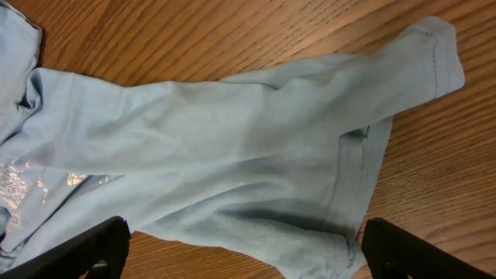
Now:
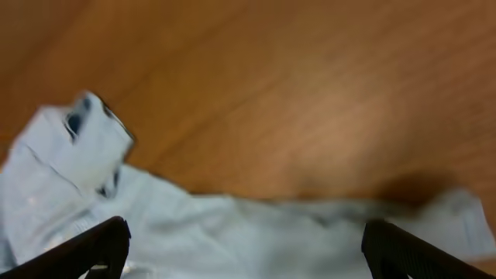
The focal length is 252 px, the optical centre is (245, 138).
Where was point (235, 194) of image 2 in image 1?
[175, 78]
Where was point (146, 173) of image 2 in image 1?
[70, 73]
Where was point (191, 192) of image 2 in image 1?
[124, 85]
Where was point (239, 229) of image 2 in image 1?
[184, 113]
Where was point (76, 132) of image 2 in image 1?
out of view
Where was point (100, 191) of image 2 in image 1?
[21, 103]
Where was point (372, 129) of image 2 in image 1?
out of view
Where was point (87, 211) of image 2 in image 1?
[19, 131]
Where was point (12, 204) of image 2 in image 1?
out of view
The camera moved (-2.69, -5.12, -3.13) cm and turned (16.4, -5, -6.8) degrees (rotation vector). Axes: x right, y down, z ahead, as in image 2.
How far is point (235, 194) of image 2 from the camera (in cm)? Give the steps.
Match in image 1: (175, 78)
Lens distortion: small
Corrected for the turn = (175, 78) rotated by (-16.4, 5, 6.8) degrees = (203, 145)
Shift in y = 145 - 194 = -49 px
Pixels from centre = 145 - 138 = 7 px
Depth = (focal length * move down - pixels from centre * move ahead) / shift = (252 * (-5.12) - 7 * (-3.13)) / (-49) = (-1290.24 - (-21.91)) / (-49) = -1268.33 / (-49) = 25.9 cm
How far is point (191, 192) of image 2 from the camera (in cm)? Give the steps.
Match in image 1: (124, 85)
Lens distortion: small
Corrected for the turn = (124, 85) rotated by (-16.4, 5, 6.8) degrees = (155, 147)
Shift in y = 147 - 192 = -45 px
Pixels from centre = 147 - 138 = 9 px
Depth = (focal length * move down - pixels from centre * move ahead) / shift = (252 * (-5.12) - 9 * (-3.13)) / (-45) = (-1290.24 - (-28.17)) / (-45) = -1262.07 / (-45) = 28.0 cm
